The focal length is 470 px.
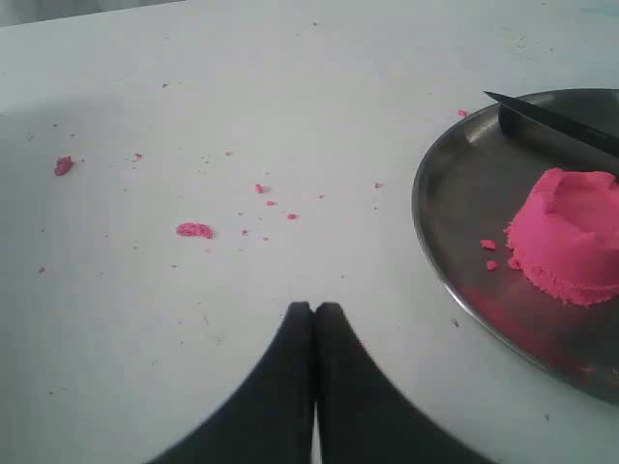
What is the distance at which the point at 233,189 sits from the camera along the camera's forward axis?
0.359 meters

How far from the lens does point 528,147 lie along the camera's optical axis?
1.161 feet

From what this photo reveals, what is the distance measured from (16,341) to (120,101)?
266 millimetres

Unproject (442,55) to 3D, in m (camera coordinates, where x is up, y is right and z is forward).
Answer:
(0.152, 0.131, 0.469)

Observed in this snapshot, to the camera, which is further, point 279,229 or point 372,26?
point 372,26

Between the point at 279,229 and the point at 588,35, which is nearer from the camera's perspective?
the point at 279,229

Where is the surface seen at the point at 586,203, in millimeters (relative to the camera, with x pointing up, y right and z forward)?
(4, 155, 269)

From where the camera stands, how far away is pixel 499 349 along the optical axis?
24.8 cm

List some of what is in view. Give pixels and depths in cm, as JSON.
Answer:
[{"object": "dough", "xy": [570, 235], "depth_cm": 24.6}, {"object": "plate", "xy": [440, 243], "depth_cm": 29.6}]

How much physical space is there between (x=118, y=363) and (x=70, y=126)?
0.275 metres

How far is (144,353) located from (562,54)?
0.436m

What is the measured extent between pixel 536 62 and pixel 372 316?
1.029 feet

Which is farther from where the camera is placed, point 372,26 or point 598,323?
point 372,26

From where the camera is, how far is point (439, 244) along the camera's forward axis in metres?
0.295

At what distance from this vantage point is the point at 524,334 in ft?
0.818

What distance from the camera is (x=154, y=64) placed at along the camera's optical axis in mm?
525

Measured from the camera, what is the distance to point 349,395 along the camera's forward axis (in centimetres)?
7.6

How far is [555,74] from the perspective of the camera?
42.4cm
